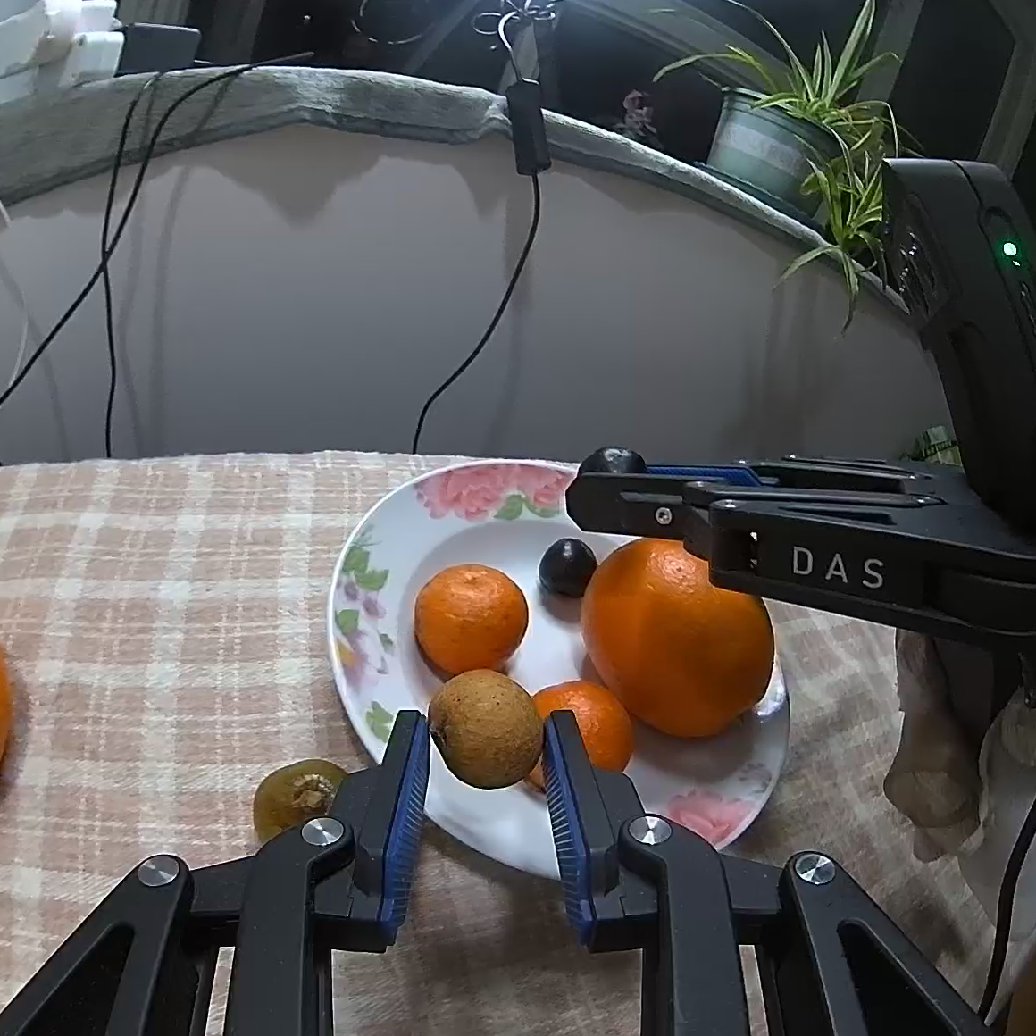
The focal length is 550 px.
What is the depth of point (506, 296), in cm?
35.4
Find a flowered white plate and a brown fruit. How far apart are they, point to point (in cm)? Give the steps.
Flowered white plate: pixel (463, 513), depth ≈ 22.7 cm
Brown fruit: pixel (484, 723), depth ≈ 11.1 cm
Offset across the image ≈ 5.9 cm
Depth offset = 22.7 - 11.1 = 11.6 cm
Straight-line distance = √(offset across the image² + depth offset²) = √(5.9² + 11.6²) = 13.0 cm
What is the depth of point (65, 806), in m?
0.127
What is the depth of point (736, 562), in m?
0.110
